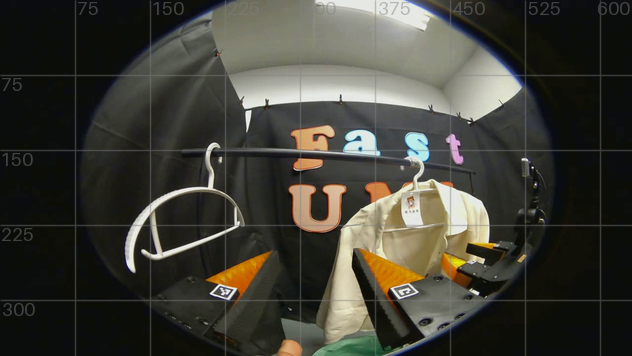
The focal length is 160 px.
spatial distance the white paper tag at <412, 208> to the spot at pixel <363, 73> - 1928 millimetres
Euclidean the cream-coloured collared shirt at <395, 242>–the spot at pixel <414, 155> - 754 millimetres
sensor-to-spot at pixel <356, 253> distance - 128 millimetres
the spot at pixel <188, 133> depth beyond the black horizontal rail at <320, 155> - 154 millimetres
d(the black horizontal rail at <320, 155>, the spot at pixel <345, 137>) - 721 millimetres
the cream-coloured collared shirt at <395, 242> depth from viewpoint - 326 millimetres
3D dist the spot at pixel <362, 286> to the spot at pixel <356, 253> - 40 millimetres
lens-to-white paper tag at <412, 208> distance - 299 millimetres
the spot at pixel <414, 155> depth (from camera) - 842 millimetres
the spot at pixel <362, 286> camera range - 90 millimetres
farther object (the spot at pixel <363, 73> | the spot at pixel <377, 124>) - The spot at pixel <363, 73>
